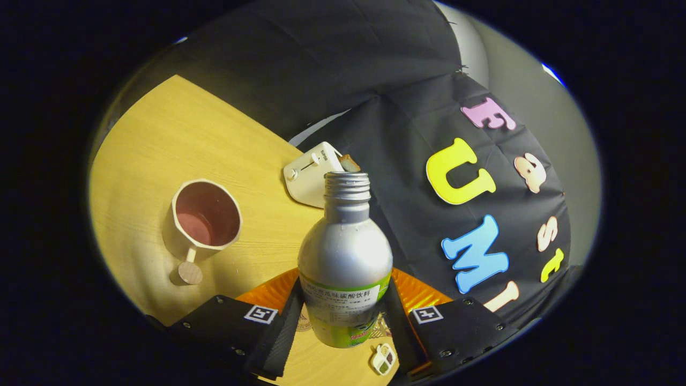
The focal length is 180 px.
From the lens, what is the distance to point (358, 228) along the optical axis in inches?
3.84

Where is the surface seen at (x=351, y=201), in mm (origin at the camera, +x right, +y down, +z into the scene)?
(2, 1, 93)

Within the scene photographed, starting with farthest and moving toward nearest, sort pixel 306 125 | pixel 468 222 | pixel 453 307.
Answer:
pixel 306 125 → pixel 468 222 → pixel 453 307

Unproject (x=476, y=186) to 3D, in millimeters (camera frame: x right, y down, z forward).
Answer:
(567, -67, 619)

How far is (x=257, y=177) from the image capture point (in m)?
0.39

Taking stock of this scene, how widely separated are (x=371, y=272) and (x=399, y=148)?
0.79 meters

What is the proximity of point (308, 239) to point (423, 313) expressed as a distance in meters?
0.08

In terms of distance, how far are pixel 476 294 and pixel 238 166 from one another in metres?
0.99

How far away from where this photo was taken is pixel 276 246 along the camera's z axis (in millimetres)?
312

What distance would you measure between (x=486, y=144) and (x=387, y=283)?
935 mm

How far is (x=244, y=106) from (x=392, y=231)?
34.94 inches

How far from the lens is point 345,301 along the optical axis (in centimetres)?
8.9

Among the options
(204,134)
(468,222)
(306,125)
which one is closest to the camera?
(204,134)

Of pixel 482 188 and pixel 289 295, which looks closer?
pixel 289 295

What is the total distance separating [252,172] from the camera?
38.2 centimetres

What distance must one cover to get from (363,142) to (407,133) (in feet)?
0.75

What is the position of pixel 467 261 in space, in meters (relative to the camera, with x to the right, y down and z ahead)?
(0.496, 0.289, 0.556)

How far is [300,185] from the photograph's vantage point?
0.43 metres

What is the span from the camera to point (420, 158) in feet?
2.41

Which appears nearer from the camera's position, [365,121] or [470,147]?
[470,147]

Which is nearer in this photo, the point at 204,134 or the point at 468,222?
the point at 204,134

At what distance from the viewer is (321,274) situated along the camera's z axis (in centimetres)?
8.9

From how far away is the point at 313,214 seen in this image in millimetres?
507
